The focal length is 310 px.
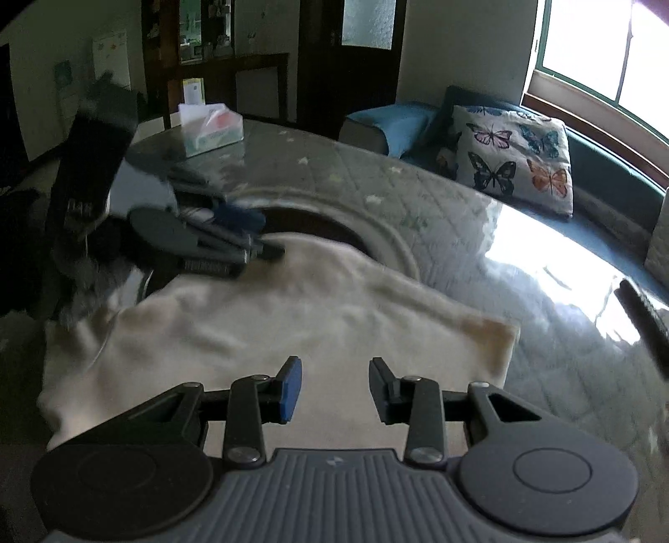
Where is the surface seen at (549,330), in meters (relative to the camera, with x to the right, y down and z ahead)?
(0.212, 0.040, 0.252)

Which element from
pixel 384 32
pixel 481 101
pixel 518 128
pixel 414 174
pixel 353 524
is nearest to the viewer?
pixel 353 524

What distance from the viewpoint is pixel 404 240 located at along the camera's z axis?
333 mm

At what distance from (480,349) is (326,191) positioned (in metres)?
0.280

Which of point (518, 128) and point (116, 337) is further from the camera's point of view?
point (518, 128)

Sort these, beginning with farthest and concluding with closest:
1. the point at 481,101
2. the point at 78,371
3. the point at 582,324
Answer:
the point at 481,101 > the point at 582,324 > the point at 78,371

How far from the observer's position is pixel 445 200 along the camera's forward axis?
1.339ft

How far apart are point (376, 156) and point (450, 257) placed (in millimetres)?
272

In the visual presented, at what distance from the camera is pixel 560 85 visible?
4.471ft

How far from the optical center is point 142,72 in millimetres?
2952

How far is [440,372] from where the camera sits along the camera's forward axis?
0.214 meters

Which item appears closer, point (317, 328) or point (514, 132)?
point (317, 328)

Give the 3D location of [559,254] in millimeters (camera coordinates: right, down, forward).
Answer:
(309, -49, 345)

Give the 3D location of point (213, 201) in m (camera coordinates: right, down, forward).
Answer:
(-0.101, -0.074, 0.239)

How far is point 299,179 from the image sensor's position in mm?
424

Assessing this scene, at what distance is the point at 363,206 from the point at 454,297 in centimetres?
16.8

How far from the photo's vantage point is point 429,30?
1.294 metres

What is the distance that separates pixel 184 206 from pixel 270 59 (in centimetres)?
245.6

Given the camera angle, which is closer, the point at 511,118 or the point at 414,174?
the point at 414,174

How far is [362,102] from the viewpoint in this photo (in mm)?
1992

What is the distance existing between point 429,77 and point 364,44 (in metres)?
0.828

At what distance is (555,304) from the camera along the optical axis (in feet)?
0.911

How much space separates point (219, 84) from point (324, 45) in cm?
110.2
